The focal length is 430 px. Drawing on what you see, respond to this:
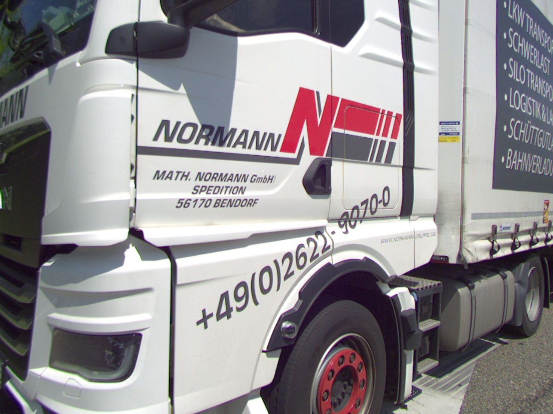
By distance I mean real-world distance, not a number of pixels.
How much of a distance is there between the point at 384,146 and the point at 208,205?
127cm

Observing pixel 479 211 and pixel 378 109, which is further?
pixel 479 211

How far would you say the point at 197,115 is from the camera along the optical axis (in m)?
2.00

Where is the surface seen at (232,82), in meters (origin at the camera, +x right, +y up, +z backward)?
(-0.18, 0.49, -1.71)

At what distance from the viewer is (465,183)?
11.6ft

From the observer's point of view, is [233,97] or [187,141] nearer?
[233,97]

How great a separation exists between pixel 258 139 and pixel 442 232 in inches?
78.6

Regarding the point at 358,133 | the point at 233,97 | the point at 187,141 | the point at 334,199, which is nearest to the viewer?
the point at 233,97

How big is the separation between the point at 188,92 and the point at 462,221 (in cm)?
262

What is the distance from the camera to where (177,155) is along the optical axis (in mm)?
1918

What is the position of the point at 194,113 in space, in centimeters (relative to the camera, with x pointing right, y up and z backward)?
(-39, 43, -199)

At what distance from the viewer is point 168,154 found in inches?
73.4

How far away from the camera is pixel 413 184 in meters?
2.96

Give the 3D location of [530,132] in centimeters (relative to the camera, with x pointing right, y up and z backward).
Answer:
(242, 69, -425)

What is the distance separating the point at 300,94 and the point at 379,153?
0.96 metres

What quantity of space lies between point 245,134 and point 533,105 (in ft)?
11.6

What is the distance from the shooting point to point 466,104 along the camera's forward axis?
138 inches

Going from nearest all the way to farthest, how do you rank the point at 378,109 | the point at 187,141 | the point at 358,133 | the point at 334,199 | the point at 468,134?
the point at 187,141 < the point at 334,199 < the point at 358,133 < the point at 378,109 < the point at 468,134

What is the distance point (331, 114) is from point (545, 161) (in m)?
3.68

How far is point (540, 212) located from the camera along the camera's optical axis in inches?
189

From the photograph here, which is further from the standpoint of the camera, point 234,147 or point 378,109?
point 378,109

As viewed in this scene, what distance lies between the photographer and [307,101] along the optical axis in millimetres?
1862

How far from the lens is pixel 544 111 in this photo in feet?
14.9
